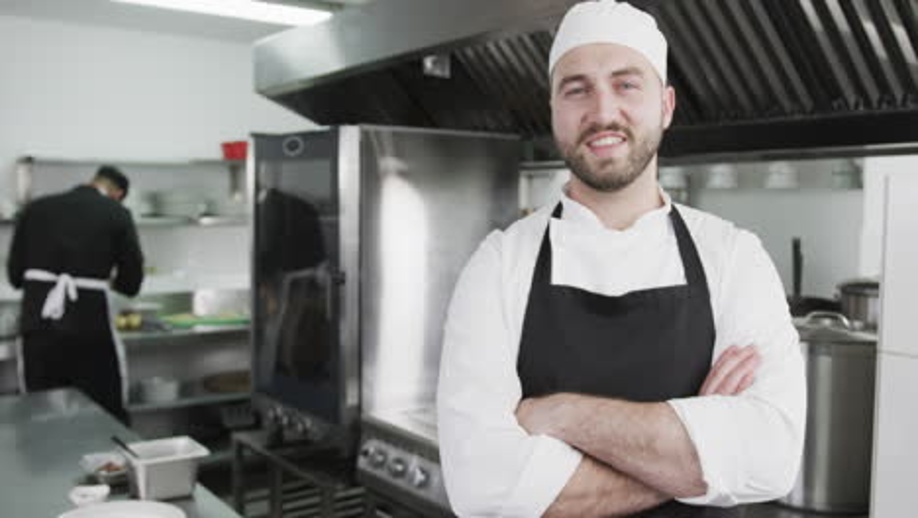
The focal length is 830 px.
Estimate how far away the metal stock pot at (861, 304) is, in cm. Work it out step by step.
Edge pixels: (867, 278), (867, 328)
Physical size ≈ 14.5 cm
Size in pixels = 328 − 278 = 50 px
Depth = focal length × physical size / size in pixels = 830 × 14.5 / 50 = 240.7 cm
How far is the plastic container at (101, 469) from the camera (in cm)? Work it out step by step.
Edge pixels: (80, 464), (127, 464)
Physical size ≈ 13.3 cm
Size in pixels = 127 − 80 = 47 px
Depth = focal length × physical size / size in pixels = 830 × 13.3 / 47 = 234.9 cm
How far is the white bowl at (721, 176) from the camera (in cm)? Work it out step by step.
Edge pixels: (706, 177), (737, 177)
Physical size ≈ 10.9 cm
Size in pixels = 737 − 706 = 31 px
Depth = focal length × physical size / size in pixels = 830 × 10.9 / 31 = 291.8 cm
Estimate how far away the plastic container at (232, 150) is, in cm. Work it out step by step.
Edge pixels: (220, 147), (247, 147)
Physical size ≈ 19.9 cm
Size in pixels = 247 − 220 = 27 px
Depth = focal length × physical size / size in pixels = 830 × 19.9 / 27 = 611.7 cm
